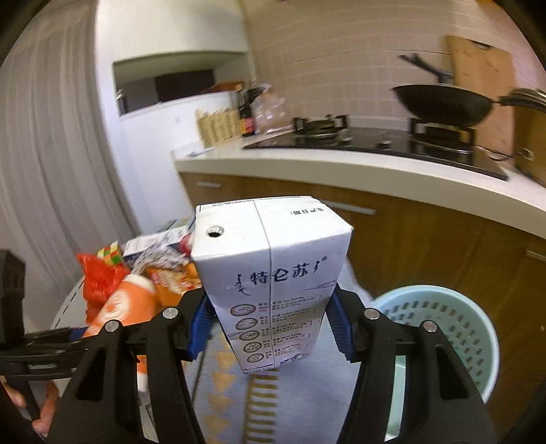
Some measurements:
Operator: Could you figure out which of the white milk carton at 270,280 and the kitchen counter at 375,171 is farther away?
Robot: The kitchen counter
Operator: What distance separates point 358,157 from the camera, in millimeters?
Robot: 370 millimeters
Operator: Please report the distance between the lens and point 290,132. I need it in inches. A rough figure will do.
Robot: 30 inches
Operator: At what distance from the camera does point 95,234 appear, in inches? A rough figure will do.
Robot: 32 inches
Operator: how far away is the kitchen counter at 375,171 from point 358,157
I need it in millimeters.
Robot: 60 millimeters
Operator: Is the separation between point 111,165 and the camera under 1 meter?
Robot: Yep
